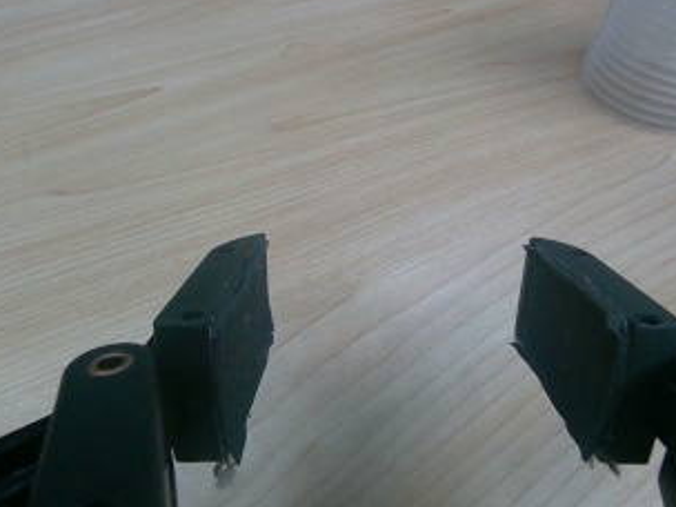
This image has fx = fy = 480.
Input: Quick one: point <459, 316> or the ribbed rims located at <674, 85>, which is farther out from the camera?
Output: The ribbed rims located at <674, 85>
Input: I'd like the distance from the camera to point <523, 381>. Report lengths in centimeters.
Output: 14.3 centimeters
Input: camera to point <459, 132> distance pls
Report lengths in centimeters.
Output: 21.7 centimeters
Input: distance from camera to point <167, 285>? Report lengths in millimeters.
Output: 163 millimeters
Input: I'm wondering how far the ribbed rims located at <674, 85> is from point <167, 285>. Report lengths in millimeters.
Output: 224 millimeters
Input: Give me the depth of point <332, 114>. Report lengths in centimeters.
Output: 22.3 centimeters
